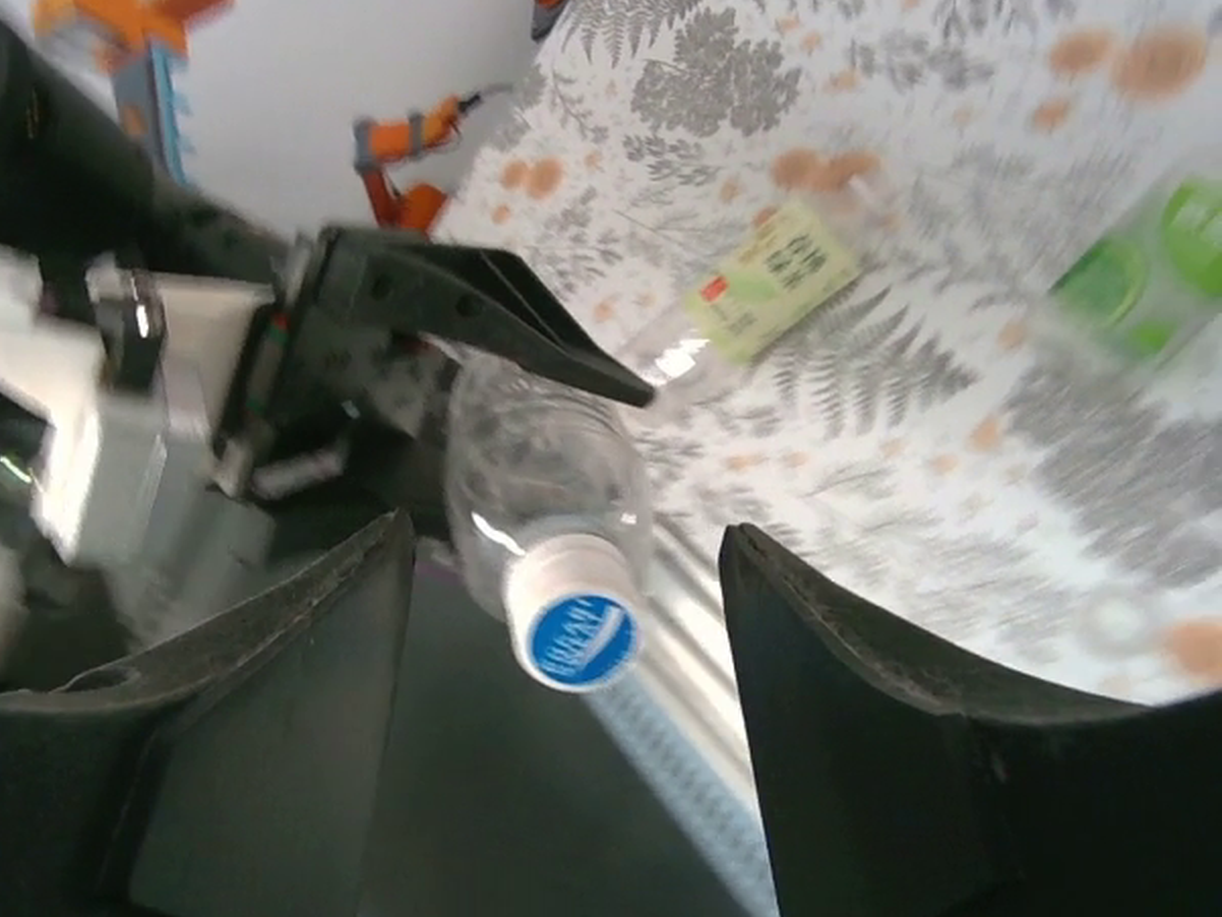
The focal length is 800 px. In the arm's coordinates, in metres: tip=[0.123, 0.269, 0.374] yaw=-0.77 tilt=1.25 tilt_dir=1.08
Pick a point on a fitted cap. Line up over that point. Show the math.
Fitted cap: pixel (574, 635)
Going straight down, the gripper lands at: (1009, 617)
Gap right in the image ≈ -0.019 m
Gap up in the image ≈ -0.017 m
Image right, in the arm's axes = (cos(yaw), sin(yaw)) = (cos(-0.77), sin(-0.77)) = (0.718, -0.696)
Image up, in the arm's axes = (-sin(yaw), cos(yaw)) = (0.696, 0.718)
Move = gap right × image right + gap up × image up = -0.019 × (0.718, -0.696) + (-0.017) × (0.696, 0.718) = (-0.025, 0.001) m
Target = tip + move = (0.123, 0.269) + (-0.025, 0.001) = (0.098, 0.270) m
Distance to move = √((-0.025)² + 0.001²) = 0.025 m
Already lined up (within 0.02 m)? 0.025 ≥ 0.02, so no
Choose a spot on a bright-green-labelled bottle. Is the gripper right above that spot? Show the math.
Bright-green-labelled bottle: pixel (1137, 263)
Going straight down, the gripper lands at: (1009, 617)
Gap right in the image ≈ 0.087 m
Gap up in the image ≈ 0.155 m
Image right, in the arm's axes = (cos(yaw), sin(yaw)) = (cos(-0.77), sin(-0.77)) = (0.718, -0.696)
Image up, in the arm's axes = (-sin(yaw), cos(yaw)) = (0.696, 0.718)
Move = gap right × image right + gap up × image up = 0.087 × (0.718, -0.696) + 0.155 × (0.696, 0.718) = (0.170, 0.051) m
Target = tip + move = (0.123, 0.269) + (0.170, 0.051) = (0.293, 0.320) m
Distance to move = √(0.170² + 0.051²) = 0.177 m
Lined up (within 0.02 m)? 0.177 ≥ 0.02, so no
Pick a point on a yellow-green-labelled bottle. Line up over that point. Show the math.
Yellow-green-labelled bottle: pixel (765, 273)
Going straight down, the gripper lands at: (1009, 617)
Gap right in the image ≈ -0.096 m
Gap up in the image ≈ 0.207 m
Image right, in the arm's axes = (cos(yaw), sin(yaw)) = (cos(-0.77), sin(-0.77)) = (0.718, -0.696)
Image up, in the arm's axes = (-sin(yaw), cos(yaw)) = (0.696, 0.718)
Move = gap right × image right + gap up × image up = -0.096 × (0.718, -0.696) + 0.207 × (0.696, 0.718) = (0.075, 0.215) m
Target = tip + move = (0.123, 0.269) + (0.075, 0.215) = (0.198, 0.484) m
Distance to move = √(0.075² + 0.215²) = 0.228 m
Already lined up (within 0.02 m)? 0.228 ≥ 0.02, so no
